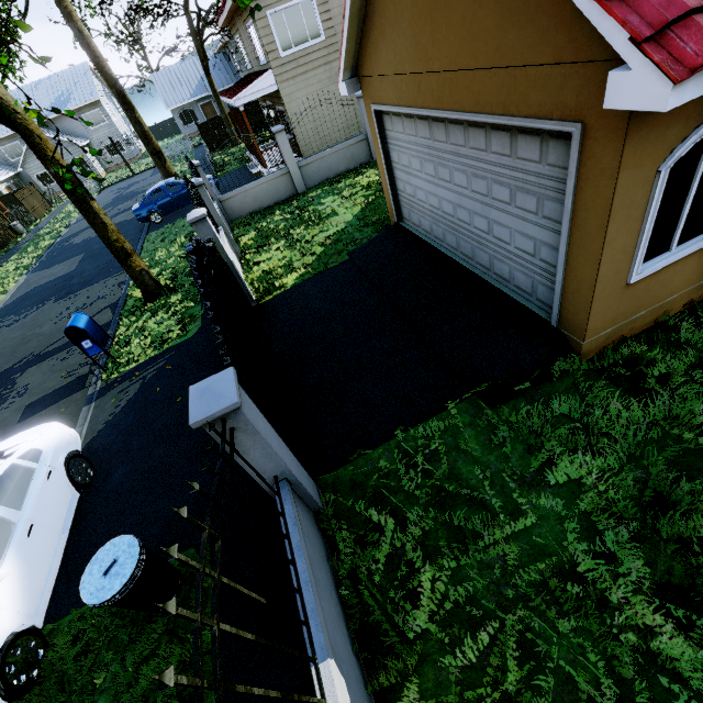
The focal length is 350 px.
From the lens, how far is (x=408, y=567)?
12.5 ft

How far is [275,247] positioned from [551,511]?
9771mm

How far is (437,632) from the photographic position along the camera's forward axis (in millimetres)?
3217

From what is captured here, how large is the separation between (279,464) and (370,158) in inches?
562

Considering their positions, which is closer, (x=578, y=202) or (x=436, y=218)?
(x=578, y=202)

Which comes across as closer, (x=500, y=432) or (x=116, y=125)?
(x=500, y=432)

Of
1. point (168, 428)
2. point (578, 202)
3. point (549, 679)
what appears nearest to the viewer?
point (549, 679)

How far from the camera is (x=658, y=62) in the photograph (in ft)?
7.63

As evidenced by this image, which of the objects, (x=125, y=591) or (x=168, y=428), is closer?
(x=125, y=591)

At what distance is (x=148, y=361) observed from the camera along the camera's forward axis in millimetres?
8602

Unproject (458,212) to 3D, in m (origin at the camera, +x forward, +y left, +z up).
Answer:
(6.20, -1.89, 2.45)

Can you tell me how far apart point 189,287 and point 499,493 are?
10342 millimetres

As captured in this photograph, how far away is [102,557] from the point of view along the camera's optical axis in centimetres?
389

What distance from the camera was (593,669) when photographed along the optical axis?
2.77 meters

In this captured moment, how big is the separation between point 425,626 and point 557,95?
5.24 m

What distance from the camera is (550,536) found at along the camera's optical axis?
11.9ft

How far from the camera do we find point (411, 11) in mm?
4805

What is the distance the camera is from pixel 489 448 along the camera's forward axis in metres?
4.43

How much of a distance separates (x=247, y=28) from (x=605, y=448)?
20.2 metres

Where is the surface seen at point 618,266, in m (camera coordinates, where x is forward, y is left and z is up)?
(3.99, -3.03, 0.97)

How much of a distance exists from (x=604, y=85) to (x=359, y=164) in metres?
12.8

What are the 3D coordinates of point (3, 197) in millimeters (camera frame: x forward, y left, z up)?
(32281, 31928, 14173)

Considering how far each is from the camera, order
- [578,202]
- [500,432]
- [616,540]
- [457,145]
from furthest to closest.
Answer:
[457,145]
[500,432]
[578,202]
[616,540]
